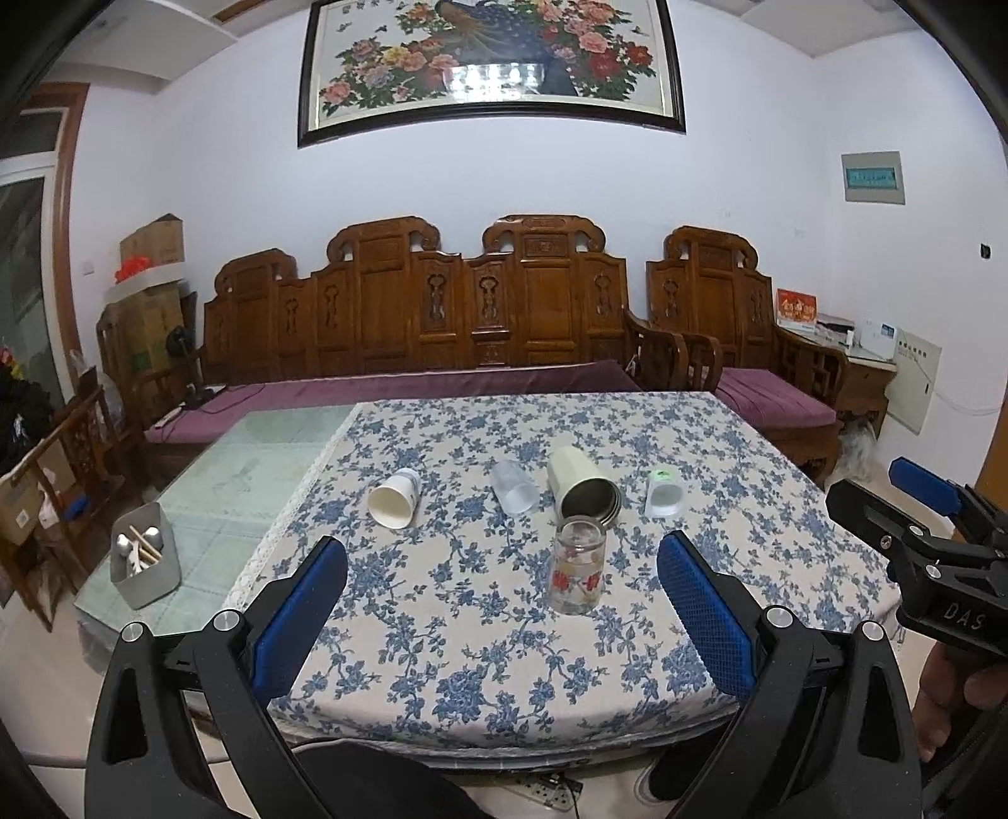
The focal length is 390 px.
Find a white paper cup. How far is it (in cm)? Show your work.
Position in the image: (394, 497)
Edges: (384, 481), (413, 519)
Size in pixels = sqrt((413 - 384)**2 + (519 - 481)**2) = 48 px
True size ~ 7.0 cm
Distance = focal length * true size / size in pixels = 390 * 7.0 / 48 = 56.9 cm
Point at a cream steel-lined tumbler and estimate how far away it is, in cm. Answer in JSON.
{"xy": [580, 483], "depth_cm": 52.8}
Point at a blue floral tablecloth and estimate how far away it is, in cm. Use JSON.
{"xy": [478, 642], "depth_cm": 37.3}
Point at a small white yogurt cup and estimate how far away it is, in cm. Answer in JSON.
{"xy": [662, 494], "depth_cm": 53.8}
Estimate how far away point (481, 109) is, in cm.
126.5
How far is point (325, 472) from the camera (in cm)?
68.4
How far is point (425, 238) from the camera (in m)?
1.498
